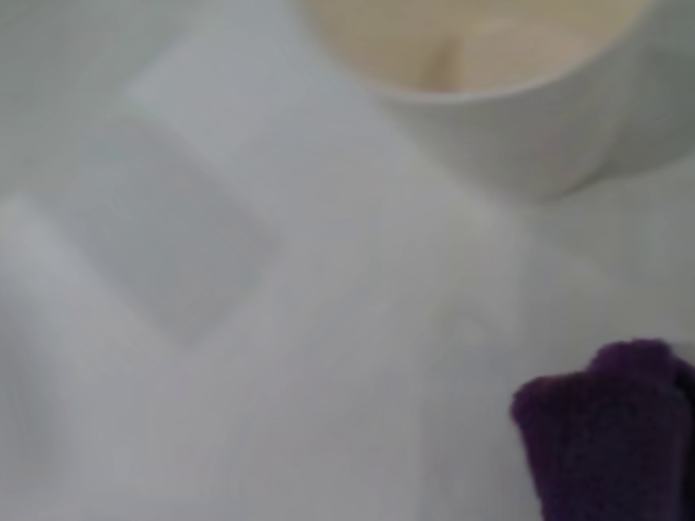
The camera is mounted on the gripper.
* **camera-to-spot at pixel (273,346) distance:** 276 mm.
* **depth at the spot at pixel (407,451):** 253 mm.
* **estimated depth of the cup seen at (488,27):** 276 mm.
